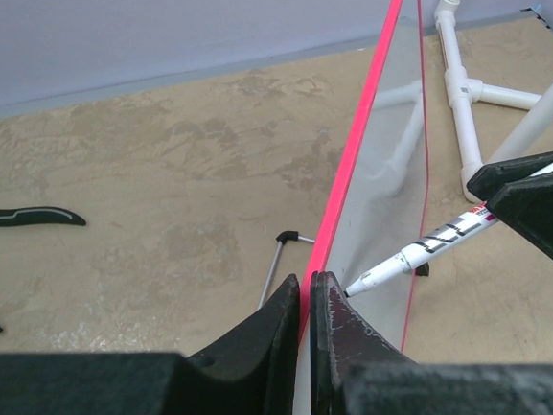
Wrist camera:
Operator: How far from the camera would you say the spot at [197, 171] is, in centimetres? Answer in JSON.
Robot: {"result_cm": 51}
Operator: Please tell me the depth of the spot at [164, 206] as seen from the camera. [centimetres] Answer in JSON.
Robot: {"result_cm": 48}
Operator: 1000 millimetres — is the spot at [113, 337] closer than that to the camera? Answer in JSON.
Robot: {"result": true}
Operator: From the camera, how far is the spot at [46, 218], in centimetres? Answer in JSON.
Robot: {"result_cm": 46}
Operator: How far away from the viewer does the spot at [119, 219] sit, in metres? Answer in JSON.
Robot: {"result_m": 0.47}
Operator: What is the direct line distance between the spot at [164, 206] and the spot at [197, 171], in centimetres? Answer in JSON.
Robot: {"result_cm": 6}
